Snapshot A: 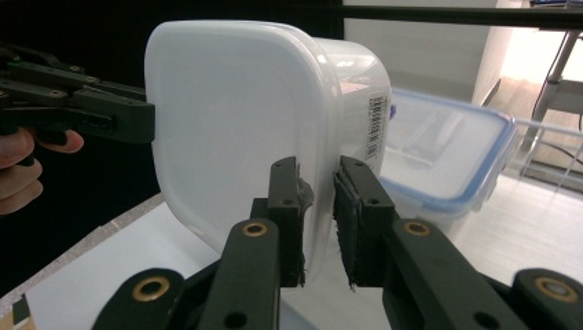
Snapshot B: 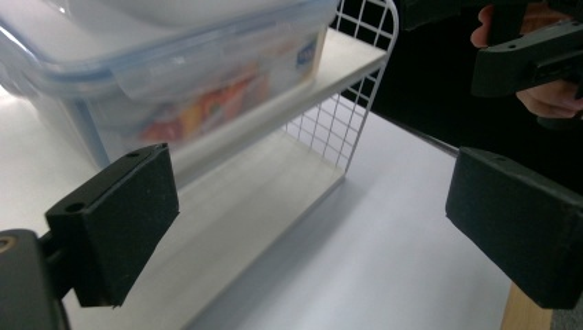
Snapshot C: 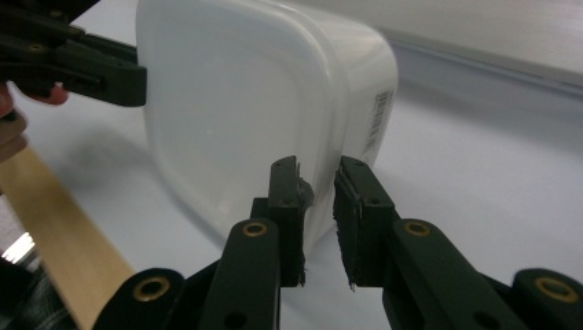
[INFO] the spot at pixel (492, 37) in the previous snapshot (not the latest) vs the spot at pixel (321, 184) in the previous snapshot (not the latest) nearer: the spot at pixel (492, 37) in the previous snapshot (not the latest)
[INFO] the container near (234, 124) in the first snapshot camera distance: 5.6 inches
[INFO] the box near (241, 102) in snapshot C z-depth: 5.2 inches
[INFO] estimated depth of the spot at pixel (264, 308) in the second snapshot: 12.3 inches
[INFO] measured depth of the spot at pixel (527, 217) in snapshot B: 2.7 inches
